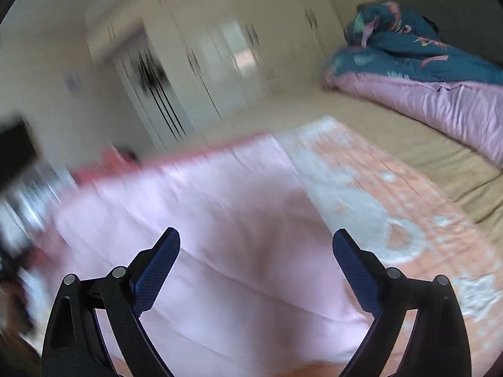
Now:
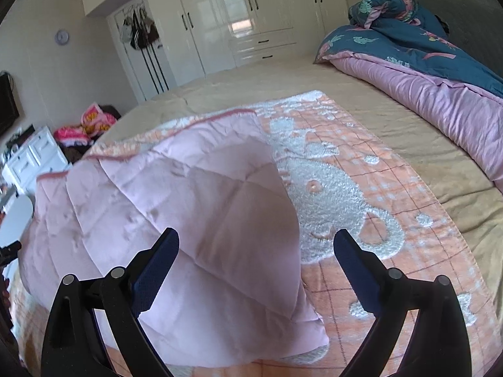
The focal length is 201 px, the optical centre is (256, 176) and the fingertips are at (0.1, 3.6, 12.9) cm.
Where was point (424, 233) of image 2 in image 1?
[442, 231]
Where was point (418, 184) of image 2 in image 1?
[431, 189]
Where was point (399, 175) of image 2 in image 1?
[413, 185]
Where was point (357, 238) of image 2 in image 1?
[383, 246]
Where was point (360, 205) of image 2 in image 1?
[384, 218]
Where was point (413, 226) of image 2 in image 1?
[431, 227]
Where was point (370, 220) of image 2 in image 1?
[393, 229]
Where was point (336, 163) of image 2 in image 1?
[357, 185]
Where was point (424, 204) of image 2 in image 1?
[439, 206]
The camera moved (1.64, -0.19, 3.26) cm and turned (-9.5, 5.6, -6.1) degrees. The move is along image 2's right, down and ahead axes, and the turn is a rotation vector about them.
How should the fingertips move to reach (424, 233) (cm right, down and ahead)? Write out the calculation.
Match in image 1: (442, 231)
Lens distortion: too large to triangulate
Estimated depth ≈ 16.3 cm
Right of the camera ≈ 19.3 cm
Down from the camera ≈ 6.5 cm
Offset = (right, down, depth) - fingertips = (19.3, 6.5, 16.3) - (0.1, 3.6, 12.9) = (19.2, 2.9, 3.4) cm
If I closed now, would that point be between the fingertips? no
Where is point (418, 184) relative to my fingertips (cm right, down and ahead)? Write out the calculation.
Match in image 1: (431, 189)
Lens distortion: too large to triangulate
Estimated depth ≈ 21.8 cm
Right of the camera ≈ 23.1 cm
Down from the camera ≈ 1.2 cm
Offset = (right, down, depth) - fingertips = (23.1, 1.2, 21.8) - (0.1, 3.6, 12.9) = (23.0, -2.4, 8.9) cm
If I closed now, would that point be between the fingertips? no
